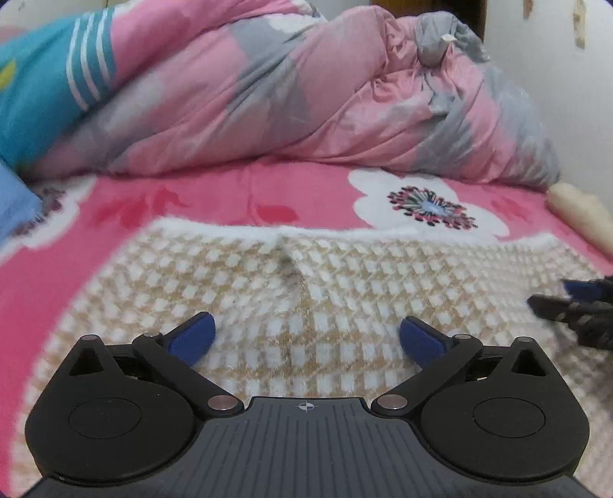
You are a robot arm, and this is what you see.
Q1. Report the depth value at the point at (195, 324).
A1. About 122 mm

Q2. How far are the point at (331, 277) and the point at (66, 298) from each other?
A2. About 213 mm

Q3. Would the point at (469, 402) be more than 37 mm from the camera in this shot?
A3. Yes

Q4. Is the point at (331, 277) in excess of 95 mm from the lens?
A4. Yes

